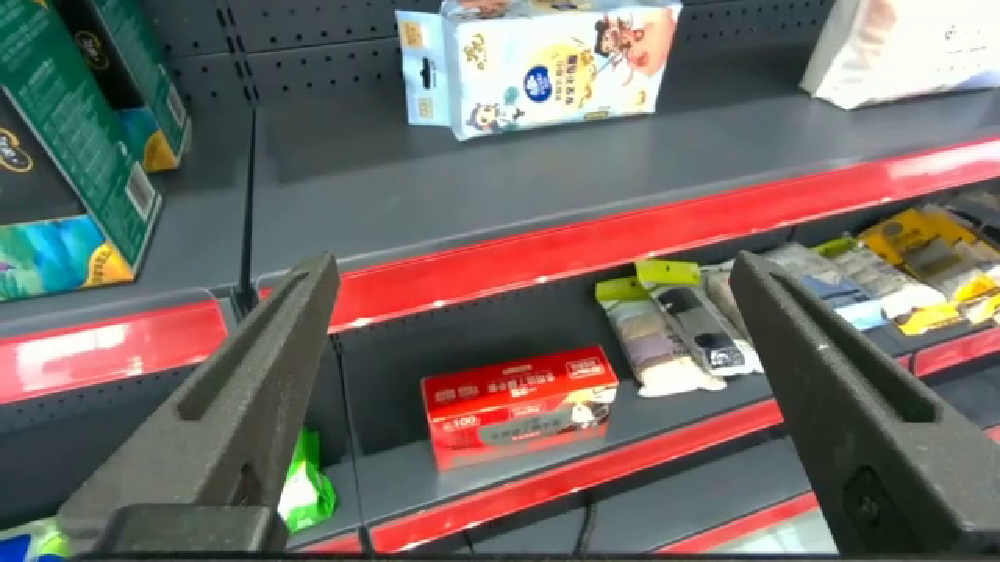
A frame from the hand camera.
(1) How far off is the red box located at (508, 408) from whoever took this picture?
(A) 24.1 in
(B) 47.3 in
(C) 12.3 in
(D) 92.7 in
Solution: (A) 24.1 in
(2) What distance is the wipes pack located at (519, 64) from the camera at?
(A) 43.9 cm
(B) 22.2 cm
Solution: (A) 43.9 cm
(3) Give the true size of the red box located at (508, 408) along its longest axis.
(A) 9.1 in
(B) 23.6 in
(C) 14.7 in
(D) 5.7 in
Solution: (A) 9.1 in
